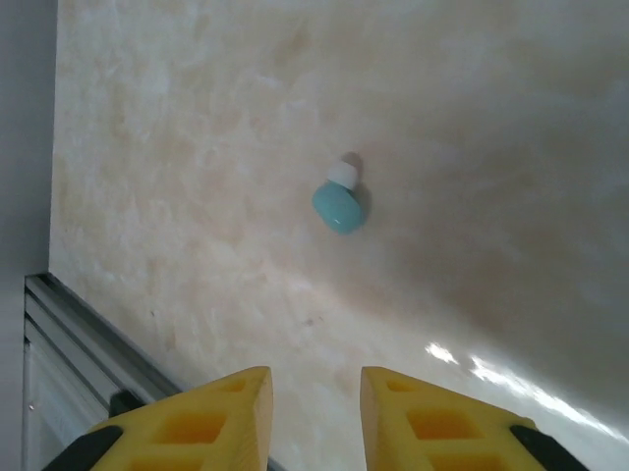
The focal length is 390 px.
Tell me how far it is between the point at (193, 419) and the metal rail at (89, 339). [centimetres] 30.2 cm
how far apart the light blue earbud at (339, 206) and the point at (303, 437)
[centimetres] 11.1 cm
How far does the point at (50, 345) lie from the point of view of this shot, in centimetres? 38.2 cm
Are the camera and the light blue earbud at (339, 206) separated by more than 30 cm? no
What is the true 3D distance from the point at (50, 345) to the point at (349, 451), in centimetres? 35.5 cm
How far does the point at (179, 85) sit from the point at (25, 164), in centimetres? 27.0 cm
